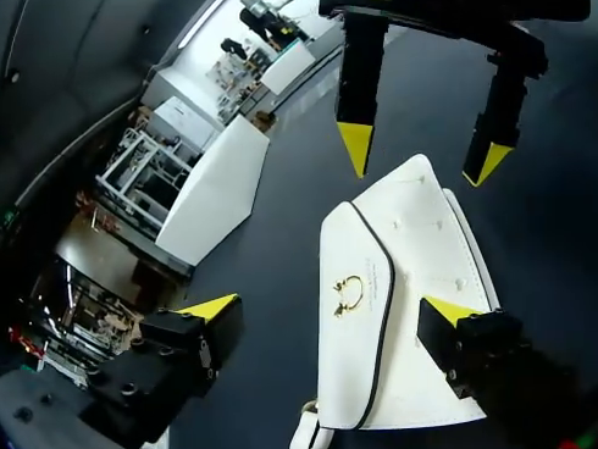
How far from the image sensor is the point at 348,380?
5.59 inches

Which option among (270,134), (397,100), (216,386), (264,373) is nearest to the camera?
(264,373)

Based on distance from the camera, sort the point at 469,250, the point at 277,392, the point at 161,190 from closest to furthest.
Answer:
the point at 469,250 → the point at 277,392 → the point at 161,190

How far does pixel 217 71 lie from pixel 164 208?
3.47 m

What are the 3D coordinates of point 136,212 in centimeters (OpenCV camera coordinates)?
(-199.8, -11.2, 270.0)

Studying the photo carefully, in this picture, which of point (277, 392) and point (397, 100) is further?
point (397, 100)

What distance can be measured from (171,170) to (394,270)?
4449 millimetres

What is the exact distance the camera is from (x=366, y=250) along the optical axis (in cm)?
18.6

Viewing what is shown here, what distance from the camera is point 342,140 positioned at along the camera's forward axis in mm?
453

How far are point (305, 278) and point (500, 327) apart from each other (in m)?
0.28

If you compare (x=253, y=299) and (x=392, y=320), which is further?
(x=253, y=299)

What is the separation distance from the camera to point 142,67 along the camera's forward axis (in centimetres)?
386.6

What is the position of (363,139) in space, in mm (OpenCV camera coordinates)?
(35, -48, 137)

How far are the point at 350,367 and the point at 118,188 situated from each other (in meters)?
3.75

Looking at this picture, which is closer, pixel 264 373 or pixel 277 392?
pixel 277 392

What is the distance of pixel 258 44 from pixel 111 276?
506.8 cm

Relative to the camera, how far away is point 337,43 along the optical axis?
1199mm

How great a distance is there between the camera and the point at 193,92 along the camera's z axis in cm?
476.8

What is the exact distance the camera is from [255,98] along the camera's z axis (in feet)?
16.30

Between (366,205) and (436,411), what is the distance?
0.17m

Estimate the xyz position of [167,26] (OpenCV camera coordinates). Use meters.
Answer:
(-2.676, -3.681, 3.369)

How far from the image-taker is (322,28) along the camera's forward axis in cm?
387.9

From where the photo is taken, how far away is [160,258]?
3063 mm
